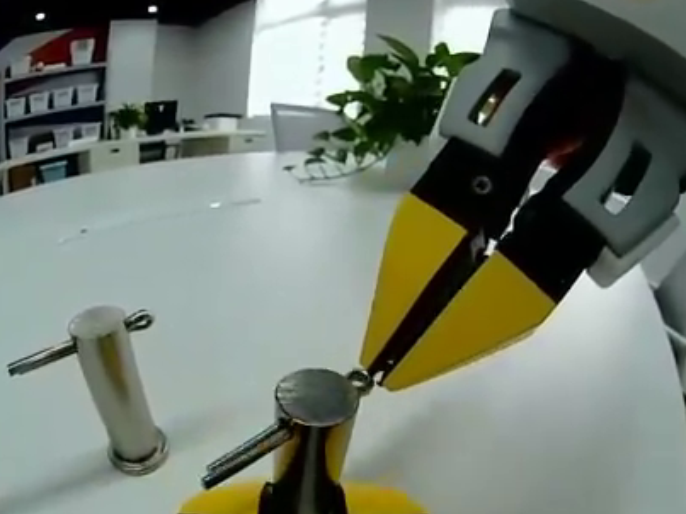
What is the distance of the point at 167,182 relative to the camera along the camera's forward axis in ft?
2.045

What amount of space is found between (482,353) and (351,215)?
1.381 feet

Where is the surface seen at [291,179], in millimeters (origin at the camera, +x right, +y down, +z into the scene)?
(-99, -159, 719)

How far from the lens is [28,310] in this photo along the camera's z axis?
0.188 m

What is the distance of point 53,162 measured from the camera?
3.204 metres

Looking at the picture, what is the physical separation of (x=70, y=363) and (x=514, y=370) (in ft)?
0.882

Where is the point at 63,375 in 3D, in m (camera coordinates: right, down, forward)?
(-0.147, 0.056, 0.141)

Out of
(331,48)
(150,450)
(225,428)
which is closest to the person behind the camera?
(150,450)

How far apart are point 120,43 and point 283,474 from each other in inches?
223.13

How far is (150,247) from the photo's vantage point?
0.314 m

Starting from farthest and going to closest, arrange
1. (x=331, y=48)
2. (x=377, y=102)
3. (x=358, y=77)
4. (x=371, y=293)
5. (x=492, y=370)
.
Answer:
(x=331, y=48) > (x=358, y=77) > (x=377, y=102) > (x=371, y=293) > (x=492, y=370)

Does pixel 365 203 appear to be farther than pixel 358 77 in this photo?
No

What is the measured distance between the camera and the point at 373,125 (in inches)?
29.11

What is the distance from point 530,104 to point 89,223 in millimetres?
471

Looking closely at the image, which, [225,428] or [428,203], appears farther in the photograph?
[225,428]

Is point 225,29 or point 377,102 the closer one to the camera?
point 377,102

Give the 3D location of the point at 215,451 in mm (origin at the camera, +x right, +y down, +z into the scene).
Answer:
(-50, 77, 122)

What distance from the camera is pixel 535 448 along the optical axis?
145 millimetres

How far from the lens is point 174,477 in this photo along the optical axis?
10.6 centimetres

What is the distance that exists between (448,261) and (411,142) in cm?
68.0

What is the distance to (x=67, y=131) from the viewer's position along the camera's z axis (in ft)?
11.443

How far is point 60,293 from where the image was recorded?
216 mm

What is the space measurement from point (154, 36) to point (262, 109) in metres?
2.359
